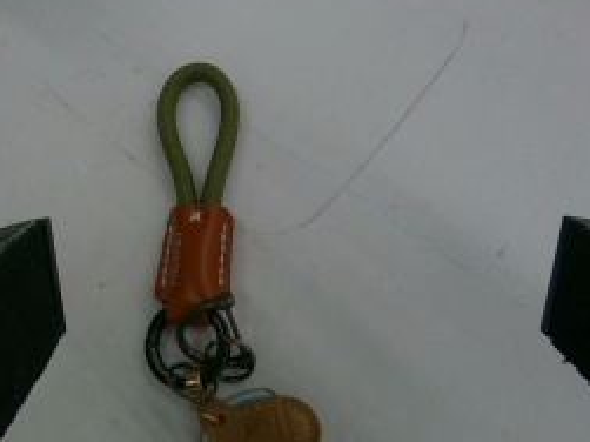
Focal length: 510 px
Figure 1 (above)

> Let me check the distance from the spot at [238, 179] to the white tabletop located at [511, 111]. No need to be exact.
105 mm
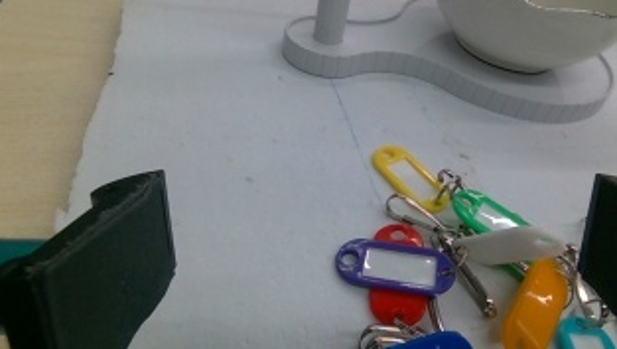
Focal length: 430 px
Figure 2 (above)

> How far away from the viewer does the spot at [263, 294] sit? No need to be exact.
163 mm
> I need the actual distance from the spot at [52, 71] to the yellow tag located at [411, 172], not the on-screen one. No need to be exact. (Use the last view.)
229 mm
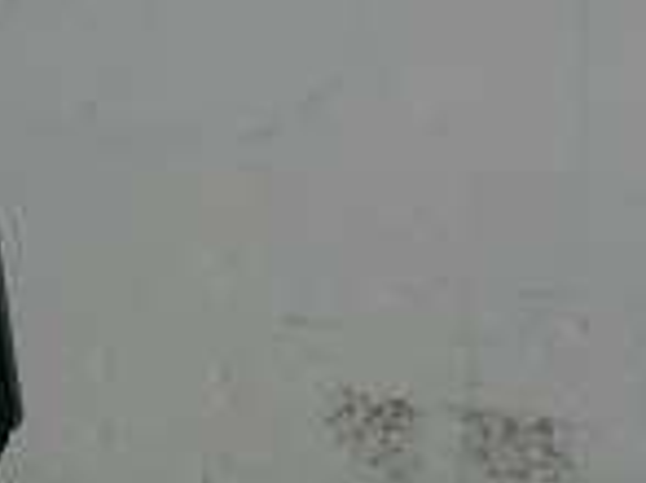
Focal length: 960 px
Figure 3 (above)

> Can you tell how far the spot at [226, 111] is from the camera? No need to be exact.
282 mm
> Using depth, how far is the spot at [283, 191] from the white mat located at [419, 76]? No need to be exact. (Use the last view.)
59 mm
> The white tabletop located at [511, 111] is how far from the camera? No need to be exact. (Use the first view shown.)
199 mm
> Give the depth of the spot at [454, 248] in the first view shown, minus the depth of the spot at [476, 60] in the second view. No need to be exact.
-113 mm
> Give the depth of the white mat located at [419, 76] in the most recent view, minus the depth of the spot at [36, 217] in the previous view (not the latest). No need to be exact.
83 mm
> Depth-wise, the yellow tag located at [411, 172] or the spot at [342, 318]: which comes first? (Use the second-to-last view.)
the spot at [342, 318]
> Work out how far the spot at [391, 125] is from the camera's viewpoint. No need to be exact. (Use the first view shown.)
196 mm
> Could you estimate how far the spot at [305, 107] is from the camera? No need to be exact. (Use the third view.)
278 mm
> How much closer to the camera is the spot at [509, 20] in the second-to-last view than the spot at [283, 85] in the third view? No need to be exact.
43 mm
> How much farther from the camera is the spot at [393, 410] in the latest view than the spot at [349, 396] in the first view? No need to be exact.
45 mm
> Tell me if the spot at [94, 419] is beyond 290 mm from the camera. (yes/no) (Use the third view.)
no
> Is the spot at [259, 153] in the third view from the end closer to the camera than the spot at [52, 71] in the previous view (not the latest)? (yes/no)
yes
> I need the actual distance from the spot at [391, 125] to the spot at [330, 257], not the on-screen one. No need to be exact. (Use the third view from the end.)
58 mm
